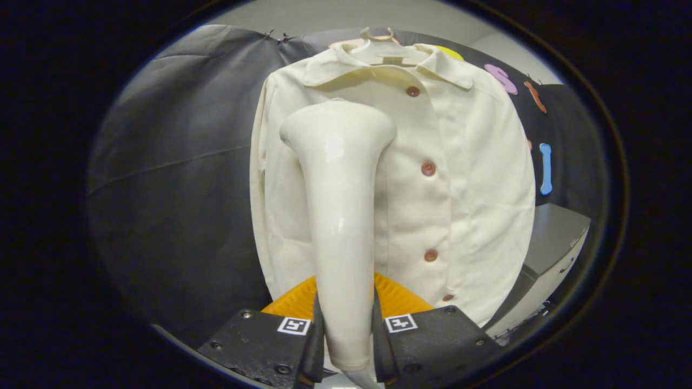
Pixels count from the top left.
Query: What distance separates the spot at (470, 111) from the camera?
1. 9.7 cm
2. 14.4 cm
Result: 2
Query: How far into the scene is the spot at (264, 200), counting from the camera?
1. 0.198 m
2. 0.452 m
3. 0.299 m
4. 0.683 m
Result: 1
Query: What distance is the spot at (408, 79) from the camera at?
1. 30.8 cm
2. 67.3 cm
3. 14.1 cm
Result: 3
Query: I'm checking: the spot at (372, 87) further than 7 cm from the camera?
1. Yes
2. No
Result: 1
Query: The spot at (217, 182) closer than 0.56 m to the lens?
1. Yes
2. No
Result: 1
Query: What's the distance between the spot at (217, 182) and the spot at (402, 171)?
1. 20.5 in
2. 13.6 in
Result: 2
